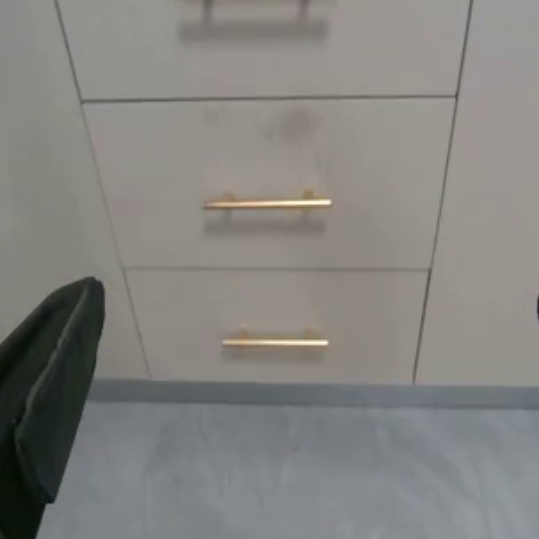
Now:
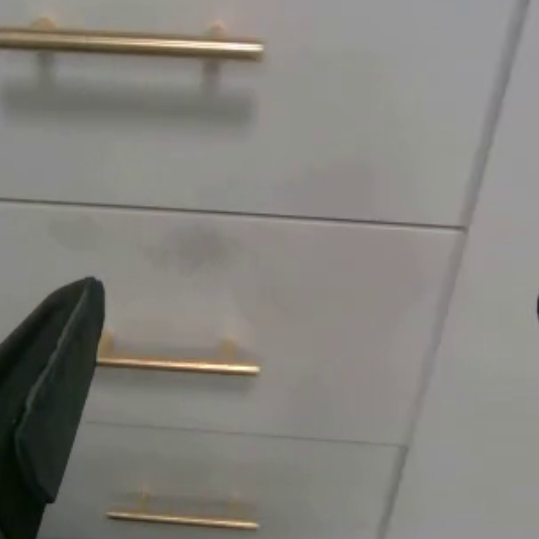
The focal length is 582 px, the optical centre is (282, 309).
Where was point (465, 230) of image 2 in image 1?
[457, 95]
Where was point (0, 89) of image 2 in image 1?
[181, 25]
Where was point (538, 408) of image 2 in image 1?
[517, 232]
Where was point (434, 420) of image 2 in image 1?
[447, 247]
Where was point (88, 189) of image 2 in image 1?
[226, 87]
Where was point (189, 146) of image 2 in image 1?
[289, 53]
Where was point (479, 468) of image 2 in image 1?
[481, 288]
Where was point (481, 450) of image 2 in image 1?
[481, 272]
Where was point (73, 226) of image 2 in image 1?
[215, 114]
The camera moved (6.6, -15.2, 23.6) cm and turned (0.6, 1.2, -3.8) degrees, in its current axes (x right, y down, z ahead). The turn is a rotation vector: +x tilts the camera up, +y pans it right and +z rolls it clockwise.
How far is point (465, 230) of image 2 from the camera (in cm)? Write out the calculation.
Match in image 1: (457, 95)
Lens distortion: small
Corrected for the turn = (457, 95) rotated by (-0.6, -1.2, 3.8) degrees = (457, 115)
Parallax in y = 115 − 230 = -115 px
Pixels from centre = 115 − 309 = -194 px
Depth = (focal length × move down − pixels from centre × move ahead) / parallax = (582 × (-15.2) − (-194) × 23.6) / (-115) = (-8846.4 − (-4578.4)) / (-115) = -4268 / (-115) = 37.1 cm
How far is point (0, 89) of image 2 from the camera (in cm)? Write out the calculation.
Match in image 1: (181, 25)
Lens distortion: small
Corrected for the turn = (181, 25) rotated by (-0.6, -1.2, 3.8) degrees = (188, 25)
Parallax in x = 188 − 0 = 188 px
Pixels from centre = 188 − 282 = -94 px
Depth = (focal length × move right − pixels from centre × move ahead) / parallax = (582 × 6.6 − (-94) × 23.6) / 188 = (3841.2 − (-2218.4)) / 188 = 6059.6 / 188 = 32.2 cm
